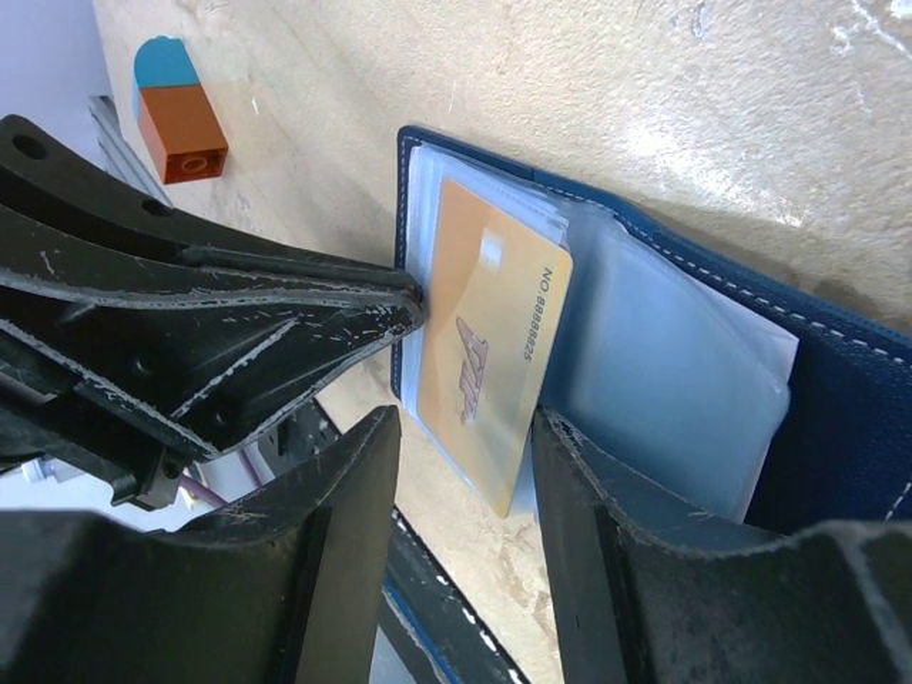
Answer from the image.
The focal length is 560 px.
Operator: Quick one: the gold credit card relative to the gripper fingertips, in cm, axes x forward, y right, z down?
Robot: (-1.0, 0.9, -3.6)
